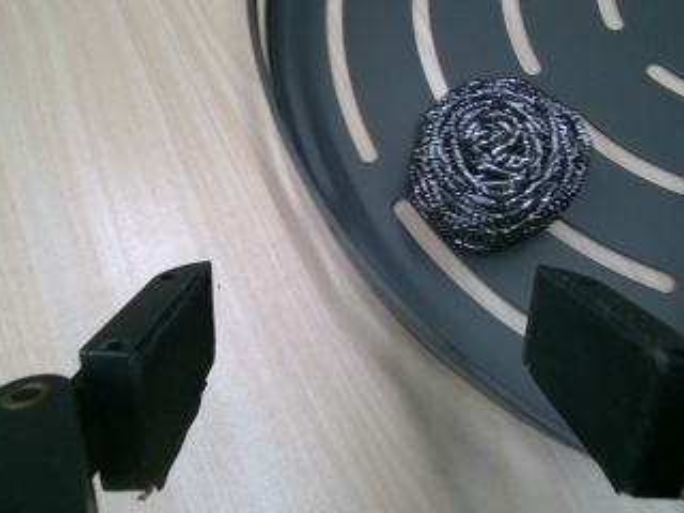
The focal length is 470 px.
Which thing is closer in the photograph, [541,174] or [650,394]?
[650,394]

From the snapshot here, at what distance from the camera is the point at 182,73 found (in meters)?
0.220

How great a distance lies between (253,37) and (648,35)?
0.174 m

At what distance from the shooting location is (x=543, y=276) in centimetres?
9.2

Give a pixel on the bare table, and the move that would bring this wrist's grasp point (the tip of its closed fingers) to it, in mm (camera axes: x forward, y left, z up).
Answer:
(33, 161), offset (105, 154, 52)

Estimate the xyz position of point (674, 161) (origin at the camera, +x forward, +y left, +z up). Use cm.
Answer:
(18.8, -13.2, 3.8)

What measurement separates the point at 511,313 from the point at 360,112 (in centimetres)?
10.6

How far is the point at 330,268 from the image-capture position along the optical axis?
0.192 metres

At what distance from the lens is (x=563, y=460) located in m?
0.168

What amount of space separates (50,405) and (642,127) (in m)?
0.221

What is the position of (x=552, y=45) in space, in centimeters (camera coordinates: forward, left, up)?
(20.5, -9.2, 9.2)

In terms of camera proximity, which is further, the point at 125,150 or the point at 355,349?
the point at 125,150

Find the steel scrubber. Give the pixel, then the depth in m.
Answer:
(499, 161), 0.153 m

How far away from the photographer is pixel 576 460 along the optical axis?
168 mm

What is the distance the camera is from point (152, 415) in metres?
0.068

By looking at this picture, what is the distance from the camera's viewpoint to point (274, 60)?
0.703 ft

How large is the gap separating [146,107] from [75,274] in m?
0.085

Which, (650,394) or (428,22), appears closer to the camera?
(650,394)

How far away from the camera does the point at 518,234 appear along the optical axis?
161mm
